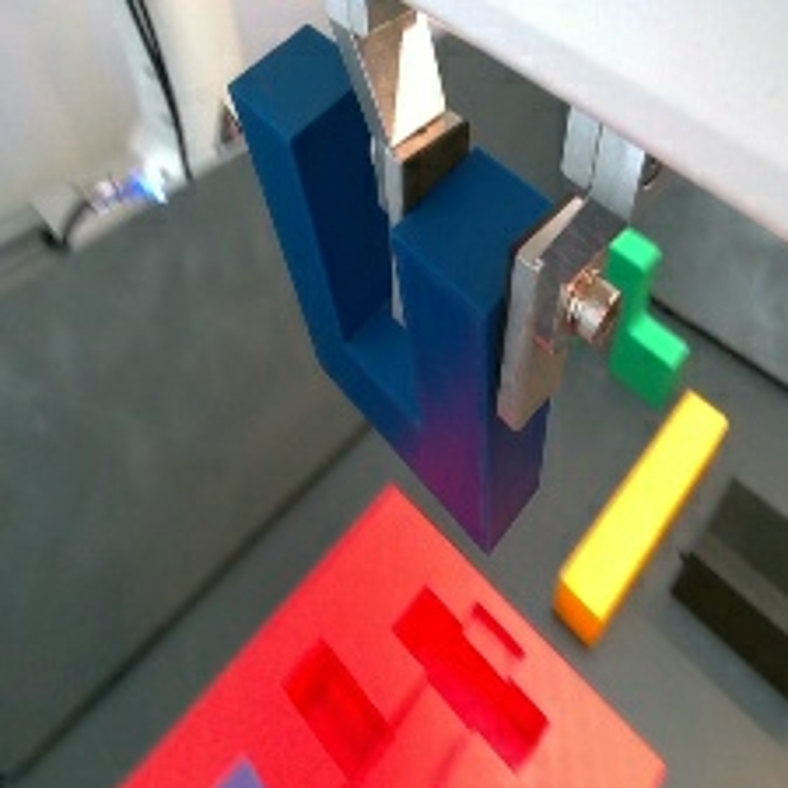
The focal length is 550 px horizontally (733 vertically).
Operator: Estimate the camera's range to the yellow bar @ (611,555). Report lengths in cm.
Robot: It's roughly 41.2 cm from the lens.
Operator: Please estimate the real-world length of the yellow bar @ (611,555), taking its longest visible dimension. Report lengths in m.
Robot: About 0.199 m, I think.
